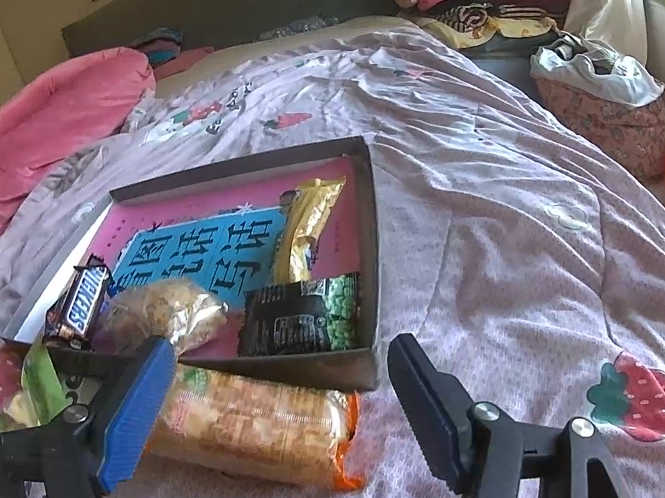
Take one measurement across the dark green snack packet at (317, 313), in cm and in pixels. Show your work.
True size ≈ 6.1 cm
Edges: (245, 317), (358, 311)
Size in the image = √((358 − 245)² + (317 − 311)²) = 113 px
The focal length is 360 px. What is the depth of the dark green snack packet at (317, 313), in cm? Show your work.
Depth = focal length × true size ÷ size in the image = 360 × 6.1 ÷ 113 = 19.4 cm
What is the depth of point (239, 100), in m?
0.61
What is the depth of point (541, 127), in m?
0.29
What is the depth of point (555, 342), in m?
0.14
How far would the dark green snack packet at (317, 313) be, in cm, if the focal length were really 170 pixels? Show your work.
Depth = focal length × true size ÷ size in the image = 170 × 6.1 ÷ 113 = 9.2 cm
